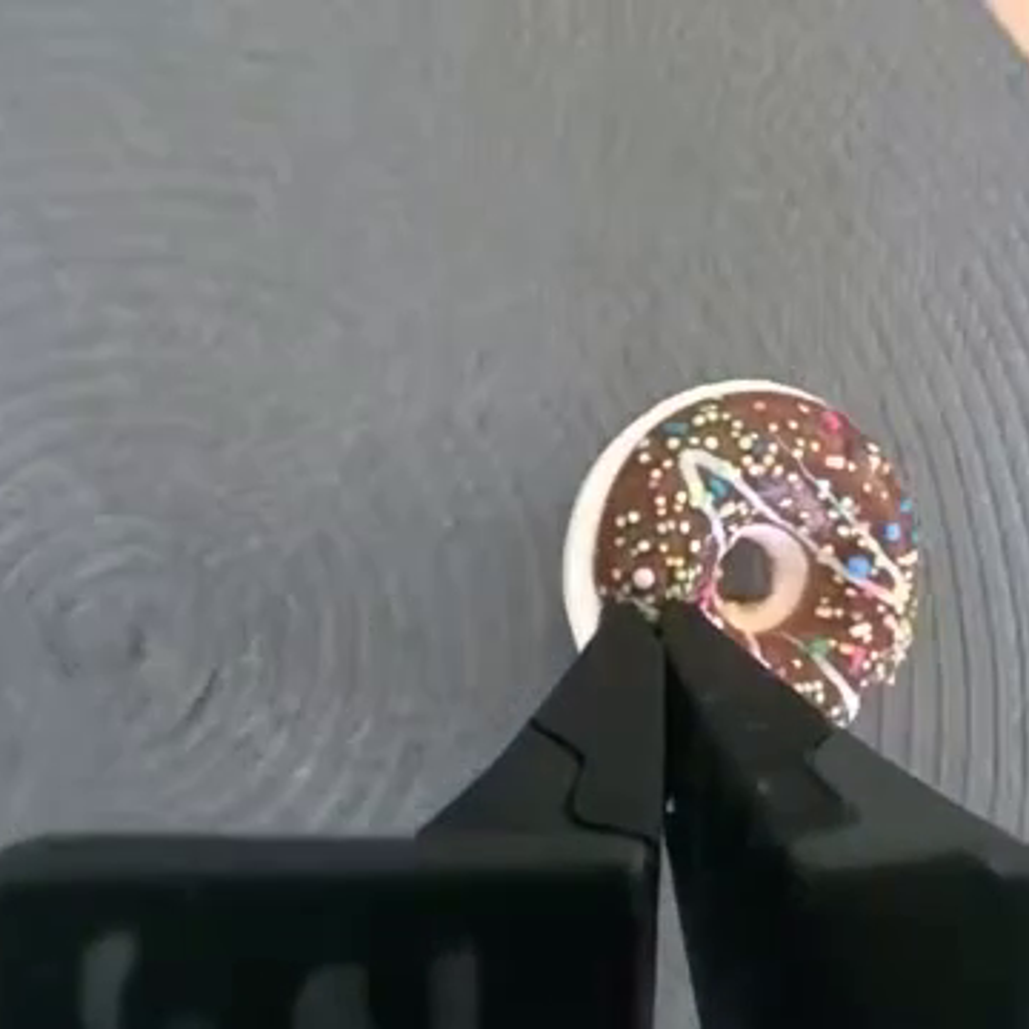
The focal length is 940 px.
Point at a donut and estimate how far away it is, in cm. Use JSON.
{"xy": [758, 527], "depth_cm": 12.6}
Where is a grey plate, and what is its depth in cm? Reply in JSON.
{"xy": [172, 301], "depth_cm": 13.3}
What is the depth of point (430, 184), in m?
0.14
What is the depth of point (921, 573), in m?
0.15
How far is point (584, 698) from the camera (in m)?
0.08
